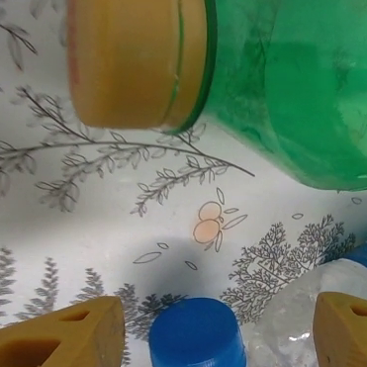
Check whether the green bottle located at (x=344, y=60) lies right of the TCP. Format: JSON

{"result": true}

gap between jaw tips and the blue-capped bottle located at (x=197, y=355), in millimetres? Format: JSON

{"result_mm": 29}

